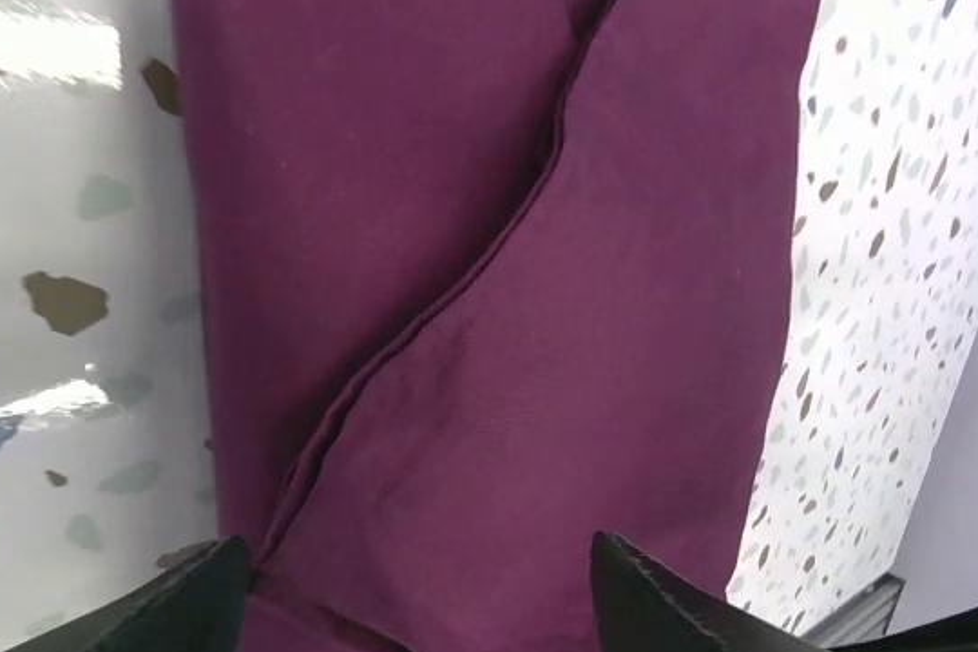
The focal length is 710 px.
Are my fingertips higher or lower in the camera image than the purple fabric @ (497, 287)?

Lower

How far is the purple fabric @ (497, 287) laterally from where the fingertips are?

Right 20 mm

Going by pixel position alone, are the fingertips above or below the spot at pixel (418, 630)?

Above

